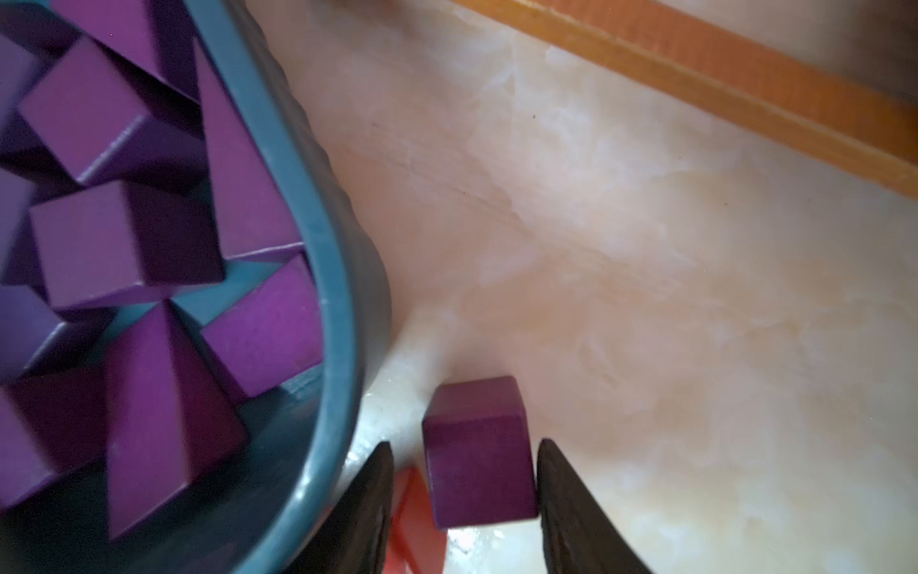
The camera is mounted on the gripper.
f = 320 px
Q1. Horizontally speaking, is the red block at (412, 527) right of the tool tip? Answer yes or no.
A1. No

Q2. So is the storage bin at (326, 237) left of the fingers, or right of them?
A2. left

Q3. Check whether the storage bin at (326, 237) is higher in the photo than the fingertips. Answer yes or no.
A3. Yes

